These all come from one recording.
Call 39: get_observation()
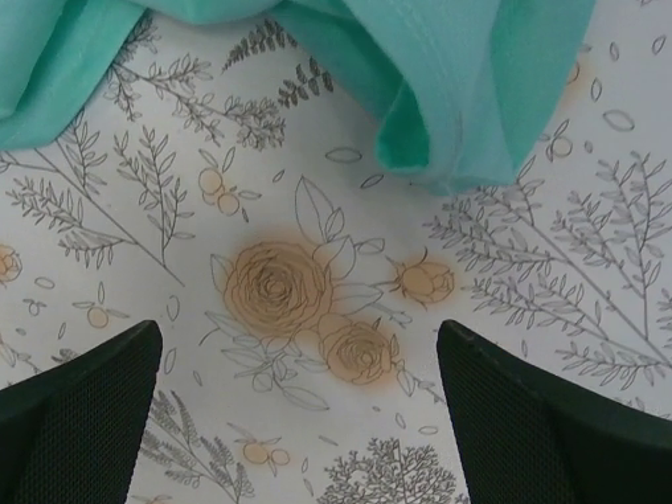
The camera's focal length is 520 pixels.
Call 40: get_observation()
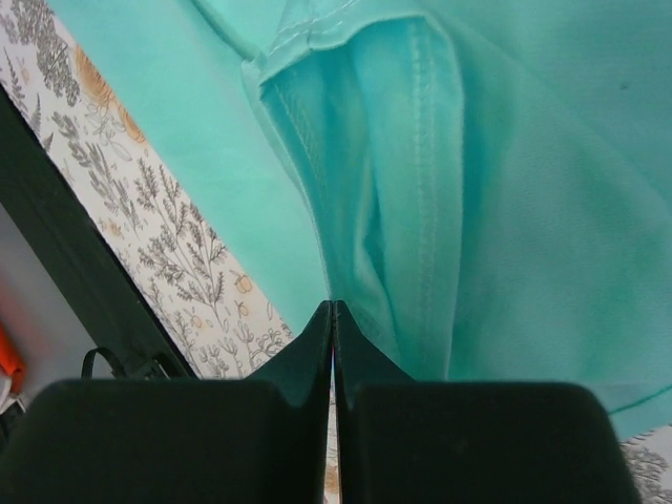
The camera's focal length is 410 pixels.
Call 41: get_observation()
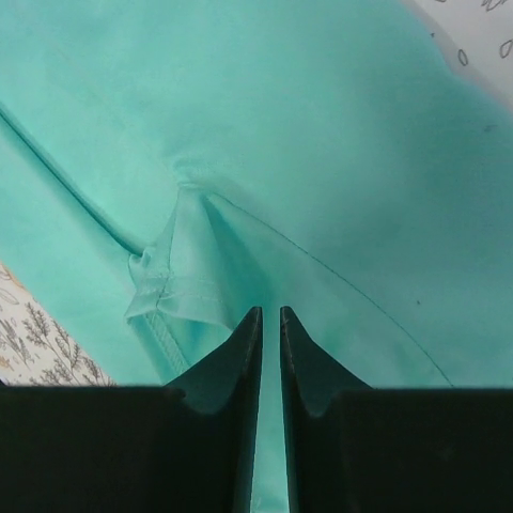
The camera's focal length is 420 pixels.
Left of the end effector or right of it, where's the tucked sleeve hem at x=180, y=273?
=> Left, judging by the image.
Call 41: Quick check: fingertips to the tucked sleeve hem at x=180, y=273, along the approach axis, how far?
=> 2.4 centimetres ahead.
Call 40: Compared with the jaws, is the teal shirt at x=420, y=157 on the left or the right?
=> My answer: right.
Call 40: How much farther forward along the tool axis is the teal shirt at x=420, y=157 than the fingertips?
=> 4.1 centimetres.
